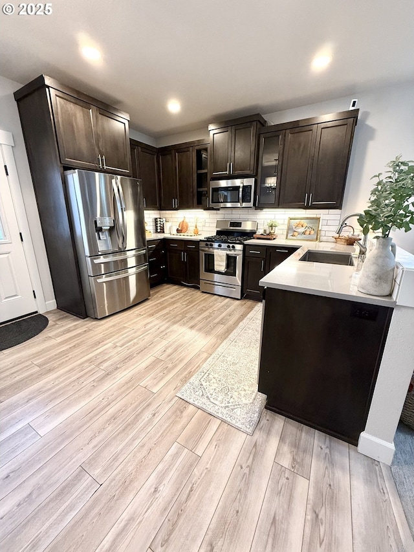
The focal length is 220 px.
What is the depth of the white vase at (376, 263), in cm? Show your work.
Opposite edges: (383, 237), (373, 296)
Real span ≈ 30.1 cm
Span in the image = √((383 - 373)² + (296 - 237)²) = 60 px
Distance = focal length × real span / span in the image = 220 × 30.1 / 60 = 110.4 cm
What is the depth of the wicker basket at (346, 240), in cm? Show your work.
Opposite edges: (334, 240), (360, 240)
Real span ≈ 32.8 cm
Span in the image = 360 - 334 = 26 px
Distance = focal length × real span / span in the image = 220 × 32.8 / 26 = 277.5 cm
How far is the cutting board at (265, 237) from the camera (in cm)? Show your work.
Opposite edges: (253, 236), (276, 236)
Real span ≈ 37.1 cm
Span in the image = 276 - 253 = 23 px
Distance = focal length × real span / span in the image = 220 × 37.1 / 23 = 354.9 cm
